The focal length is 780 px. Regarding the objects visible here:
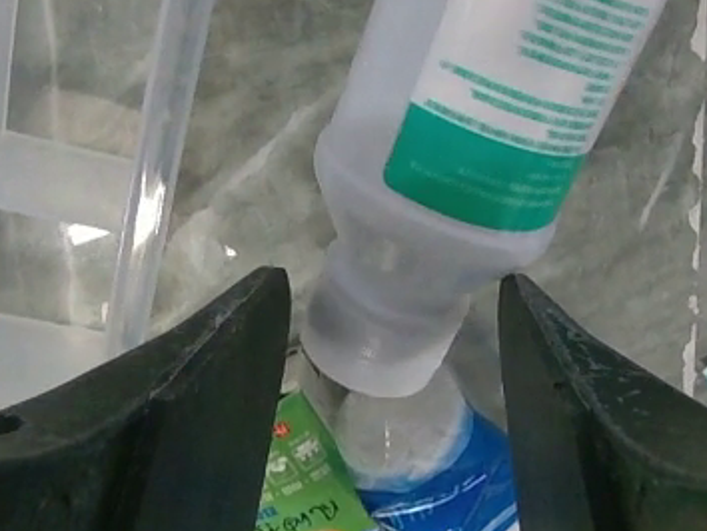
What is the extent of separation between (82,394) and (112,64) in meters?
0.09

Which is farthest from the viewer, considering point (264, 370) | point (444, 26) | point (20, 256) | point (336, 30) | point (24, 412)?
point (20, 256)

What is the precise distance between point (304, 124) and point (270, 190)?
1.7 centimetres

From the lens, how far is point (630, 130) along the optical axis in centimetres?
16.2

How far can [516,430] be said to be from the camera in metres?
0.12

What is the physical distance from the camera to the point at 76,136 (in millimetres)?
162

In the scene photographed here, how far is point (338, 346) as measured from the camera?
14.7cm

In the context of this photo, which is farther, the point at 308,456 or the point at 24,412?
the point at 308,456

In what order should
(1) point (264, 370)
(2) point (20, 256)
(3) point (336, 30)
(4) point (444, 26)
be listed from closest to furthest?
(4) point (444, 26) → (1) point (264, 370) → (3) point (336, 30) → (2) point (20, 256)

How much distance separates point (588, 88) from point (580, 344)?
0.126 feet

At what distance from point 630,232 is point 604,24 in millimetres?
78

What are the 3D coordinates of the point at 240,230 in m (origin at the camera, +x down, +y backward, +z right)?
(-0.008, -0.174, -0.024)

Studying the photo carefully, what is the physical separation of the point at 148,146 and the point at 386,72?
2.56 inches

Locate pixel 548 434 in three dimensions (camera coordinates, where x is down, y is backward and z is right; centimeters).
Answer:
(2.0, -9.5, 2.4)

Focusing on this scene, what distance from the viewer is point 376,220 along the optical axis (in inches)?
4.98

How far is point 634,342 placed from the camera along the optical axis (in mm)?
191

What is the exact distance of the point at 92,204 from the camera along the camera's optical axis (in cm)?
17.0

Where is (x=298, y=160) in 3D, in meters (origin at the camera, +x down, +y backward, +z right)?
(-0.022, -0.165, -0.011)

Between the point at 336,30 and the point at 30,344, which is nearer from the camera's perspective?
the point at 336,30

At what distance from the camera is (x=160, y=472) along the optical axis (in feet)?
0.27

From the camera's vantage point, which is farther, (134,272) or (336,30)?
(134,272)

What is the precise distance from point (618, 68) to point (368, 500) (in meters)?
0.11

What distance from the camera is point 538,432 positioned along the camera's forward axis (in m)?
0.10
